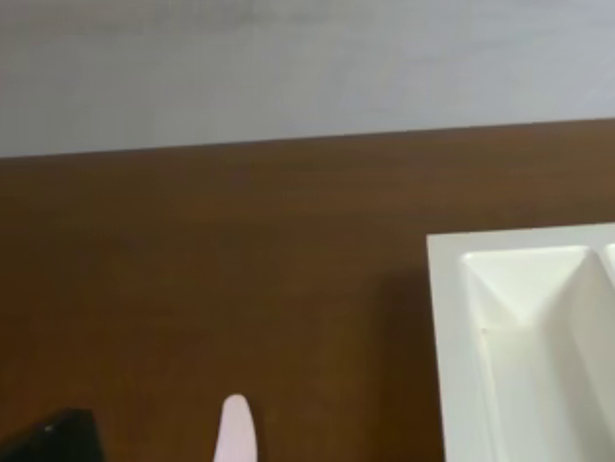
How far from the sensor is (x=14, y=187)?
2.060 feet

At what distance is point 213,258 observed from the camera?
1.545ft

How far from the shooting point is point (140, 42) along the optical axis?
60.5 cm

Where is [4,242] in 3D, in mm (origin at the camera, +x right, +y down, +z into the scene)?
(-232, 9, 540)

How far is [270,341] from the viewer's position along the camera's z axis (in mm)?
384

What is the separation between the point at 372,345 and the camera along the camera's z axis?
0.365 meters

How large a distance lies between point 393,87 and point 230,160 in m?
0.167

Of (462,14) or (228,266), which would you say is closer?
(228,266)

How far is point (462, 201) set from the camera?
484mm

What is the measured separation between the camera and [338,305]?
402 millimetres

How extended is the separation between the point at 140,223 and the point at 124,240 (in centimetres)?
2.6

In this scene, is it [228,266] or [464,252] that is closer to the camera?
[464,252]

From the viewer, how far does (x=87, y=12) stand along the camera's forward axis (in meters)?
0.598

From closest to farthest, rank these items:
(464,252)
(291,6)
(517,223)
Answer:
(464,252), (517,223), (291,6)

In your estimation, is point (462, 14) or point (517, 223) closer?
point (517, 223)

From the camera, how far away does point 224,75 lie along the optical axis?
0.610 m

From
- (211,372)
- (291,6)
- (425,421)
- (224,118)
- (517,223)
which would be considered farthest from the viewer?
(224,118)

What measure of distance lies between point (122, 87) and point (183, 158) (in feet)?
0.284

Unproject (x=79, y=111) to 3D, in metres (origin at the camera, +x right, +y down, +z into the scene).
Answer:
(-0.215, -0.116, 0.651)

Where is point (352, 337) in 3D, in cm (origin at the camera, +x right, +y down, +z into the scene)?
(2.7, 6.2, 37.5)

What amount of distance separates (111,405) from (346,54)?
1.193 feet

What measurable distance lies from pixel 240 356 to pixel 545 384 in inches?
6.70

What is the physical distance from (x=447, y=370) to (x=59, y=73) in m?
0.508
